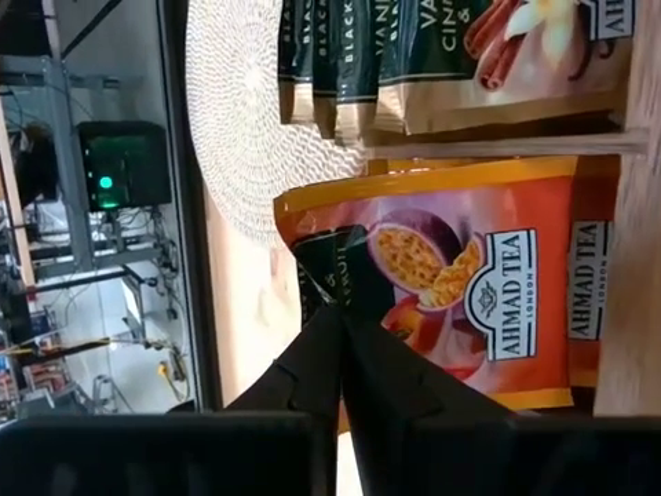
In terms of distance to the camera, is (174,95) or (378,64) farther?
(174,95)

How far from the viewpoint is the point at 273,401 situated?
0.202ft

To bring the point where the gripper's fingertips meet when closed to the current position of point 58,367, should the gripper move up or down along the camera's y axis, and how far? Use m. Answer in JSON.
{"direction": "down", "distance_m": 0.892}

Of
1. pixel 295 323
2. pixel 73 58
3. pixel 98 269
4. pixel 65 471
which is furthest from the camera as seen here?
pixel 73 58

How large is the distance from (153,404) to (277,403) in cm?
348.9

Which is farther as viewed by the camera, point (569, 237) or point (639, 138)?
point (569, 237)

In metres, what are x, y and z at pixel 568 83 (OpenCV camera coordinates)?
(0.055, -0.038, 0.106)

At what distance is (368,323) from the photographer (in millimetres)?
95

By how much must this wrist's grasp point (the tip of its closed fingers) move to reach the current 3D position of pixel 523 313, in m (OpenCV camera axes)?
(0.044, -0.004, 0.000)

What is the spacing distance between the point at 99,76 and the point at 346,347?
3144mm

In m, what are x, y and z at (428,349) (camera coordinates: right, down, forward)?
(0.024, 0.024, 0.109)

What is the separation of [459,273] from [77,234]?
8.347ft

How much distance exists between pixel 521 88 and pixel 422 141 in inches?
0.97

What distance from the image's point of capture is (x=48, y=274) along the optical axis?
2257 mm

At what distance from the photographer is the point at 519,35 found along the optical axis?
104 millimetres

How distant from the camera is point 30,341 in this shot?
2484mm

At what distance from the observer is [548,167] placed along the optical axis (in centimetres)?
10.3

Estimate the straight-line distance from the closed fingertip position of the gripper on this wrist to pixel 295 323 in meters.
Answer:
0.175

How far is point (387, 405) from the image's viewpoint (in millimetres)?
66

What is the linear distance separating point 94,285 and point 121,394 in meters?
0.907

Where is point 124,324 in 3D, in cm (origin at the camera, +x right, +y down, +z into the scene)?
(-143.5, 53.2, 300.6)

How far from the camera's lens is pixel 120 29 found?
254.8 cm

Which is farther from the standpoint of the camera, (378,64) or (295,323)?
(295,323)

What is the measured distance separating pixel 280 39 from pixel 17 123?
2.688 metres

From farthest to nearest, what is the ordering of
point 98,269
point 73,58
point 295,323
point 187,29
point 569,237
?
point 73,58 > point 98,269 > point 187,29 > point 295,323 > point 569,237

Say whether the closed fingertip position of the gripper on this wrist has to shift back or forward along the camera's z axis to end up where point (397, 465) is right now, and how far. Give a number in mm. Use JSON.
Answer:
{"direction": "back", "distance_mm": 46}

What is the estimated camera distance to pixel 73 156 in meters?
2.139
